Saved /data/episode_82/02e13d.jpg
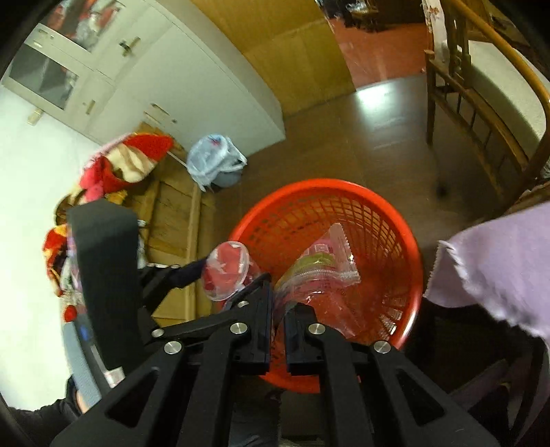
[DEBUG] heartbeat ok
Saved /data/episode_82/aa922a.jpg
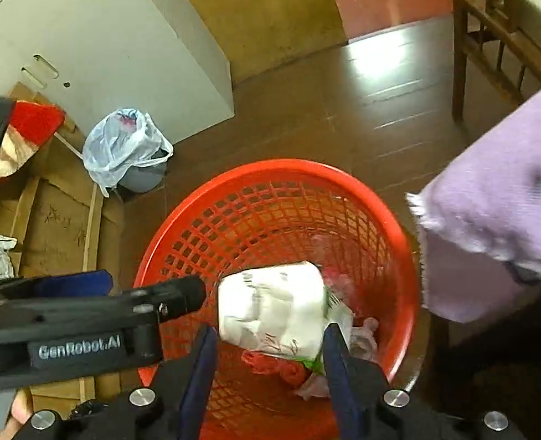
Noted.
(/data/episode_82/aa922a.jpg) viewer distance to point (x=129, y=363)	0.10 m
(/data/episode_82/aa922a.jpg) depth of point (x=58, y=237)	0.82 m
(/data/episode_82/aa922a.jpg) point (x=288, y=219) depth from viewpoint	0.32 m
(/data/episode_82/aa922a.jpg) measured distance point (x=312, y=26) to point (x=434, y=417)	1.49 m
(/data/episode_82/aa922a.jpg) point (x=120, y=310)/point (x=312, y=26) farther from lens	point (x=312, y=26)
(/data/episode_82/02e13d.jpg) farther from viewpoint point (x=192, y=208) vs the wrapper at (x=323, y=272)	point (x=192, y=208)
